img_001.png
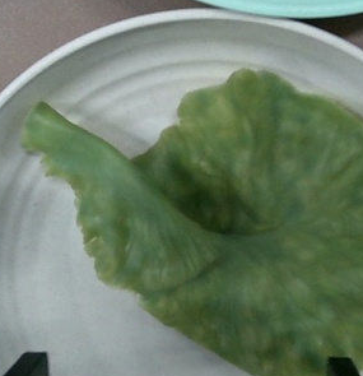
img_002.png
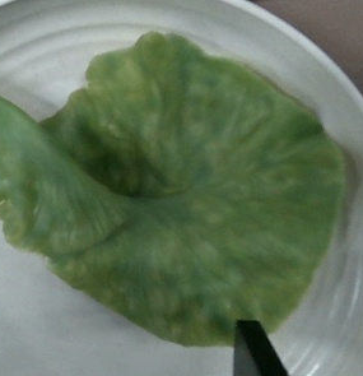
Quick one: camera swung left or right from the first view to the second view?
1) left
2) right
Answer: 2
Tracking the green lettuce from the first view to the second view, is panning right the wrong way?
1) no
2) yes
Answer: 2
